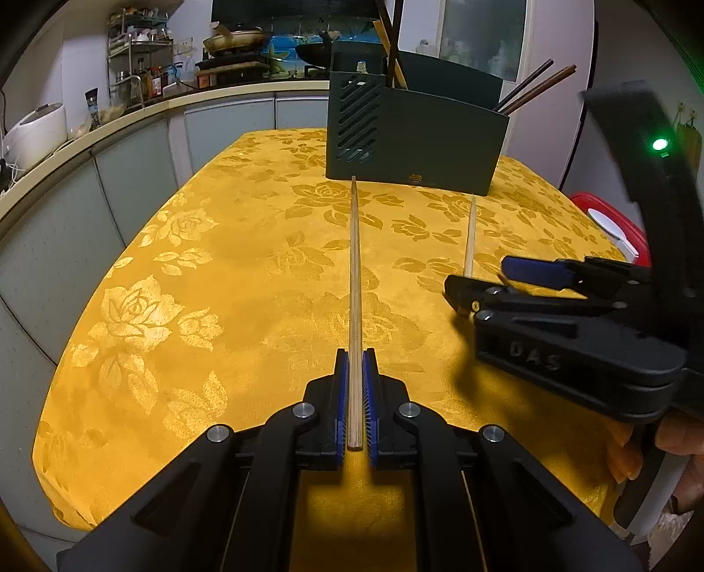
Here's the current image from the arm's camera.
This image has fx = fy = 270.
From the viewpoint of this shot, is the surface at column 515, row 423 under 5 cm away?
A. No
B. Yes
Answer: A
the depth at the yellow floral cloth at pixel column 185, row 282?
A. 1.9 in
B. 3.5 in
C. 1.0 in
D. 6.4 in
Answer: D
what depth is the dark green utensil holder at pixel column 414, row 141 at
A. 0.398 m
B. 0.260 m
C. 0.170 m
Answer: B
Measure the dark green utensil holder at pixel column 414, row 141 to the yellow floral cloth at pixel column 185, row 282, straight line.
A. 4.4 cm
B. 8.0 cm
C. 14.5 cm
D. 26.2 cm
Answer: D
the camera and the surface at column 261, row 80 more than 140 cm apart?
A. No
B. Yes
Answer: A
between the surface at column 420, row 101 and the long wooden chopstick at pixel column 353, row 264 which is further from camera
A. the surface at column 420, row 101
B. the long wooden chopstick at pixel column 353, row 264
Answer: A
